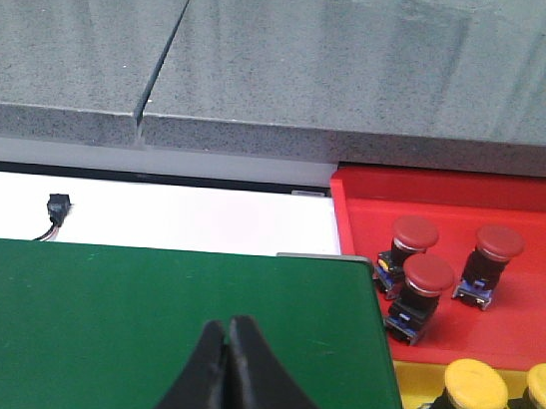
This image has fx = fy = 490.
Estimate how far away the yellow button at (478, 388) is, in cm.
30.2
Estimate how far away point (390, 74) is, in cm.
61.4
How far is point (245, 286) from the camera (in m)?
0.376
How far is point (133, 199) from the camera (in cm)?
55.8
